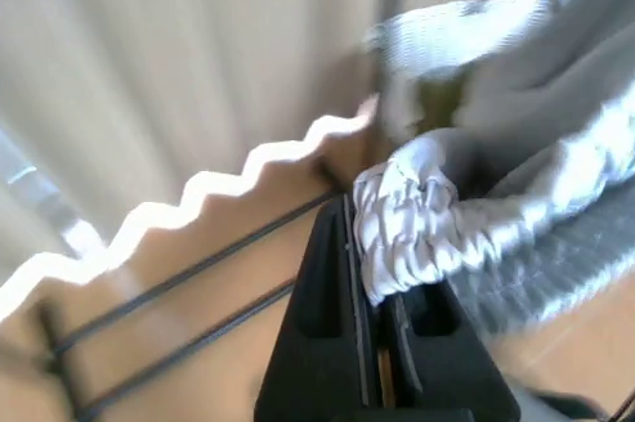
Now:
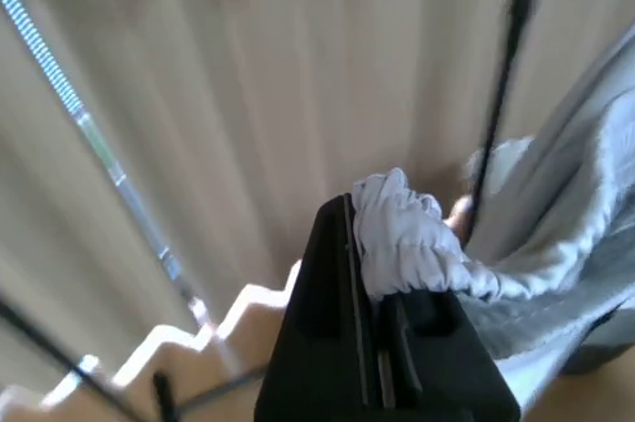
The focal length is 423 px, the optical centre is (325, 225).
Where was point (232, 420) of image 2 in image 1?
[131, 347]
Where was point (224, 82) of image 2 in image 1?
out of view
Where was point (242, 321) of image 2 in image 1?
[141, 245]
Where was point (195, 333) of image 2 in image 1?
[81, 258]
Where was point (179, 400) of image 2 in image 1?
[66, 330]
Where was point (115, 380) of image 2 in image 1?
out of view
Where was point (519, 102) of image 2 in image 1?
out of view
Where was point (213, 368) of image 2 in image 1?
[106, 294]
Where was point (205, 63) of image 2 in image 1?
out of view
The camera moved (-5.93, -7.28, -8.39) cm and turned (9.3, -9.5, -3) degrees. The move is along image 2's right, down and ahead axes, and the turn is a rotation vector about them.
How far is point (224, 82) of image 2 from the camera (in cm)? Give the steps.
Same point in image 1: out of view, so can't triangulate
Estimated depth ≈ 72.2 cm
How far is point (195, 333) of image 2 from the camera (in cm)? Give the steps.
Same point in image 1: (81, 258)
Lens distortion: small
Without the rotation = (81, 258) rotated by (-9.3, 9.5, 3) degrees = (160, 313)
Shift in x = 160 − 195 = -35 px
Pixels from centre = 160 − 325 = -165 px
Depth = (focal length × move right − pixels from centre × move ahead) ÷ shift = (423 × (-5.93) − (-165) × (-8.39)) ÷ (-35) = (-2508.39 − 1384.35) ÷ (-35) = -3892.74 ÷ (-35) = 111.2 cm
